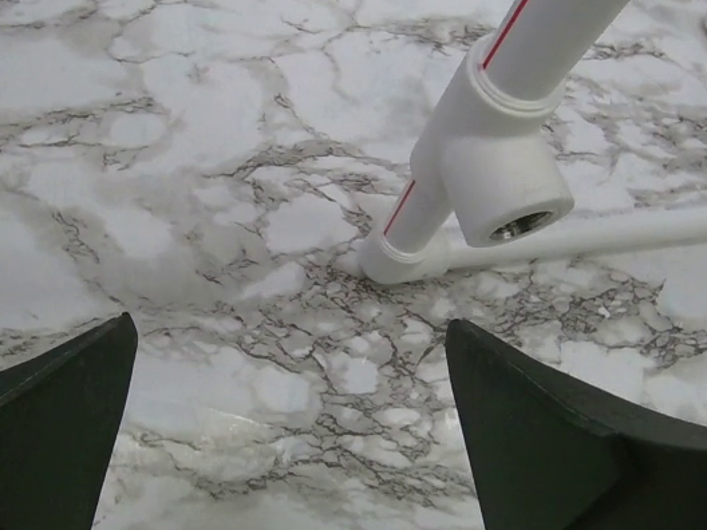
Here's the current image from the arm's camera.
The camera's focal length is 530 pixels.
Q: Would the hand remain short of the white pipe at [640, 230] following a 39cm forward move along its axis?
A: no
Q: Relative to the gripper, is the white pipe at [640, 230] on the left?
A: no
